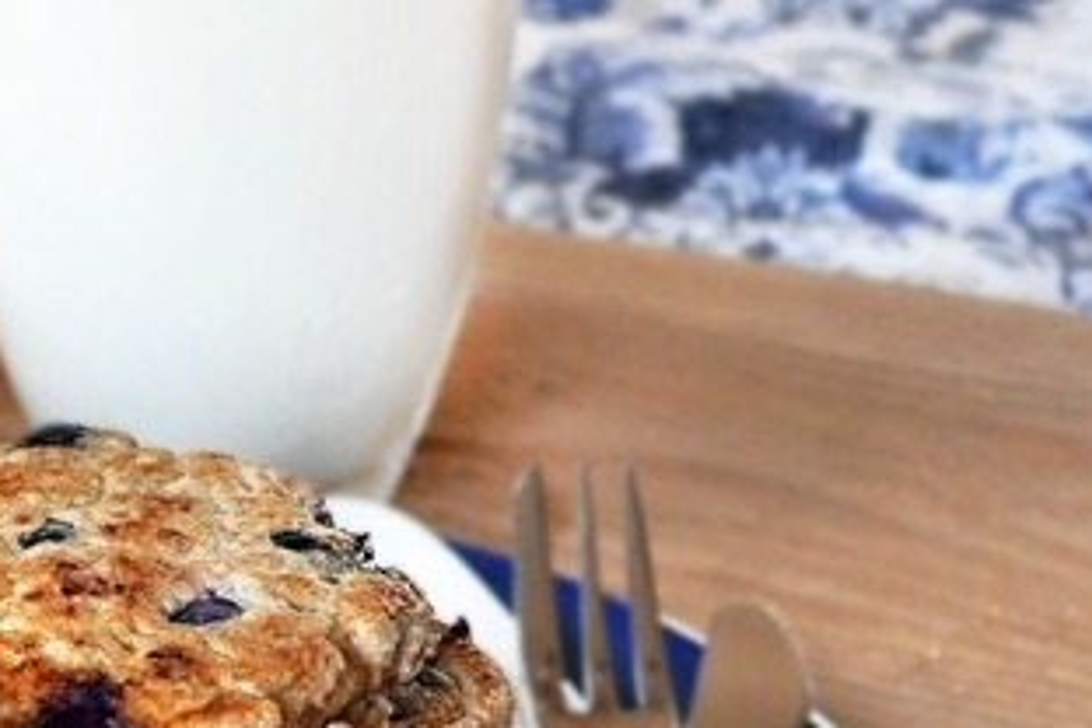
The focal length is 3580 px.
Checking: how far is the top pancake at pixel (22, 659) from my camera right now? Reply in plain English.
It's about 36.3cm away.
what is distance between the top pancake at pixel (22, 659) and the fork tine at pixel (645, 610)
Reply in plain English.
I get 11.0cm.
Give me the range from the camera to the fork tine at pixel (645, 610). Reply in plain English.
Close to 44.6cm.
